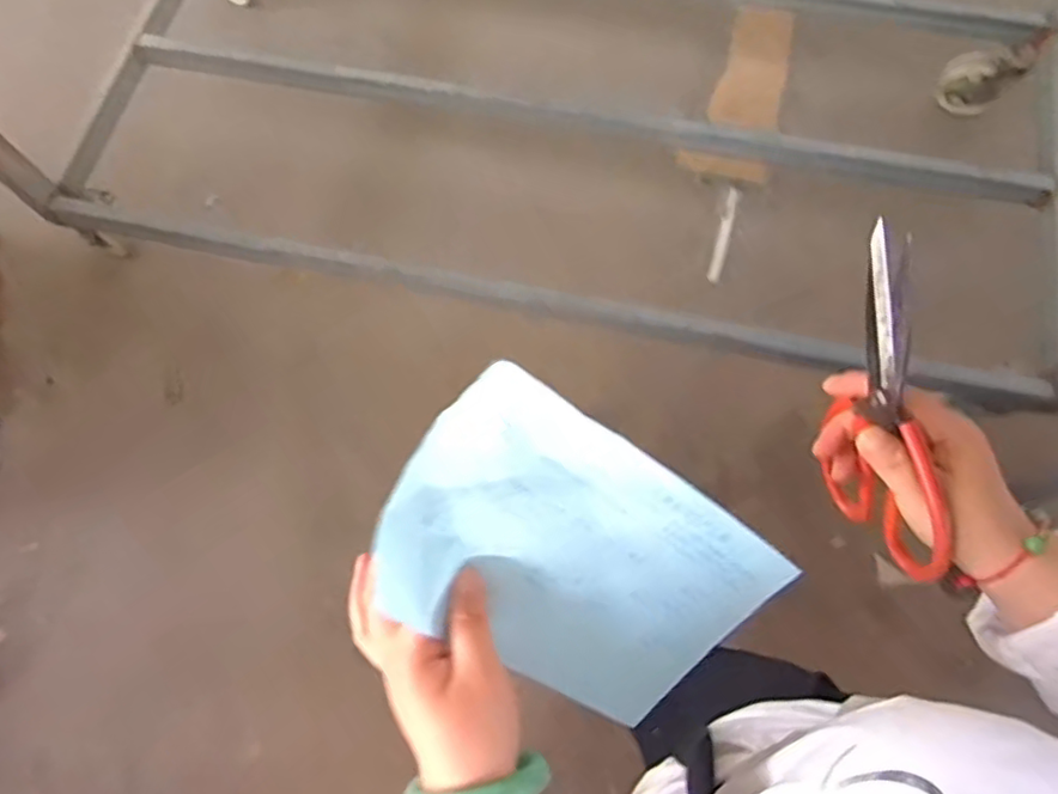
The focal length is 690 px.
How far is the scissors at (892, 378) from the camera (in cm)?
37.6
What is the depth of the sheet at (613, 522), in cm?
35.4
